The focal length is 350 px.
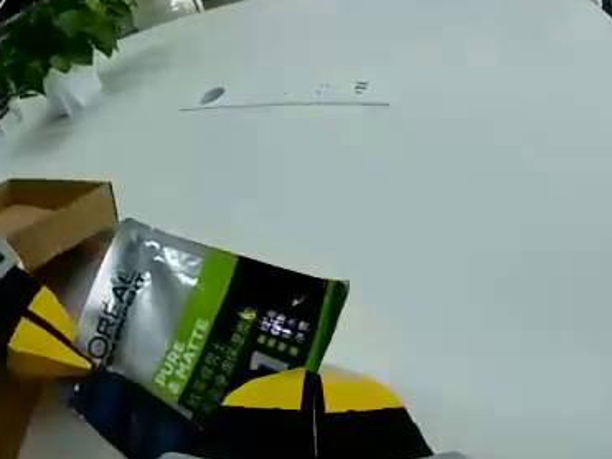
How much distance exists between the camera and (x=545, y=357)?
0.152 m

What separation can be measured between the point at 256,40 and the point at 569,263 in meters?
0.597

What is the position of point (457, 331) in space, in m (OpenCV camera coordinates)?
(0.086, 0.059, 0.179)

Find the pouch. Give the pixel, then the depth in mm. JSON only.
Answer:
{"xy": [215, 332], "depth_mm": 143}

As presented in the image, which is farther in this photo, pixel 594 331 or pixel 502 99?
pixel 502 99

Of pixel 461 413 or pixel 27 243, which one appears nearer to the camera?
pixel 461 413

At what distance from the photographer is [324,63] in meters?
0.429

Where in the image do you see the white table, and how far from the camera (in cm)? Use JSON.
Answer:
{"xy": [525, 159], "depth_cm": 24.3}

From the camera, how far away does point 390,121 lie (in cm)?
31.4

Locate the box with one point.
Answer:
(47, 217)

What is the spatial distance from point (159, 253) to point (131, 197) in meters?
0.211

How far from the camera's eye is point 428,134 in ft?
0.951

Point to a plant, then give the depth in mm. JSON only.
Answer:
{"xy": [63, 35], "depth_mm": 487}

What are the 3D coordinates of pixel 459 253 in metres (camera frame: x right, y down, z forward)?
(0.099, 0.016, 0.210)

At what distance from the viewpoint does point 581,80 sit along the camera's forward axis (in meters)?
0.294

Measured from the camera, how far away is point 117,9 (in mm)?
579

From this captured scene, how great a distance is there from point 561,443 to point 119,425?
0.224 m

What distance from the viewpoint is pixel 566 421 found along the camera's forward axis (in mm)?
125

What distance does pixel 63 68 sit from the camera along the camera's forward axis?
1.676ft

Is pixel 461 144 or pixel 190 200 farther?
pixel 190 200

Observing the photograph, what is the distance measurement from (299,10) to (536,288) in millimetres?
705
